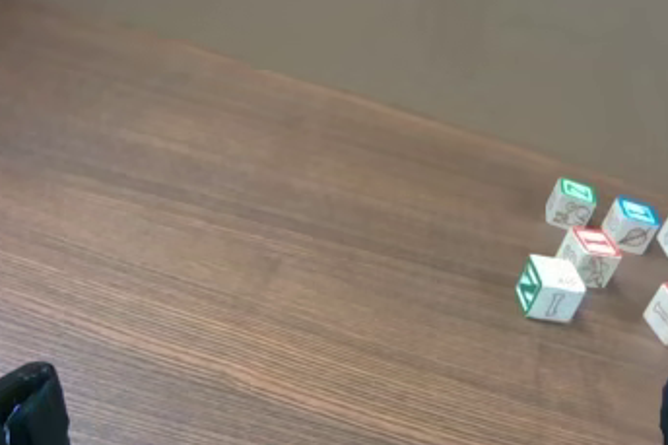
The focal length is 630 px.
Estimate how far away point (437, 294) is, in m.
0.396
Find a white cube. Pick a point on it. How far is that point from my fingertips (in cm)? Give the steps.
Where the fingertips would meet: at (371, 396), depth ≈ 9.5 cm
White cube: at (550, 284), depth ≈ 38.8 cm
Ahead = object depth − fingertip depth = 38.8 − 9.5 = 29.3 cm
Right of the fingertips ≈ 10.7 cm
Down from the fingertips ≈ 3.5 cm
Distance = √(ahead² + right² + down²) = √(29.3² + 10.7² + 3.5²) = 31.4 cm
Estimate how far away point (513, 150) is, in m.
0.617
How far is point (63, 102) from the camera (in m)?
0.473
